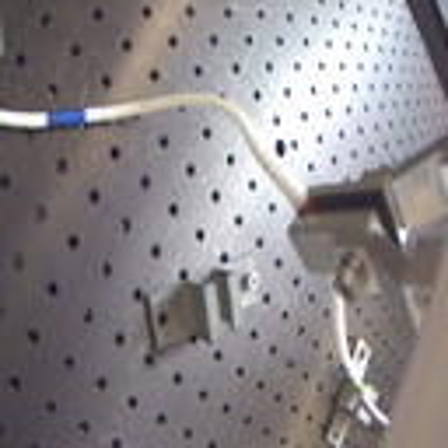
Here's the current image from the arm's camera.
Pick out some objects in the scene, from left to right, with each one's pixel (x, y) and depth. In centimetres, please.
- gray metal bracket: [176, 313]; 24.6 cm
- gray metal bracket: [348, 407]; 34.9 cm

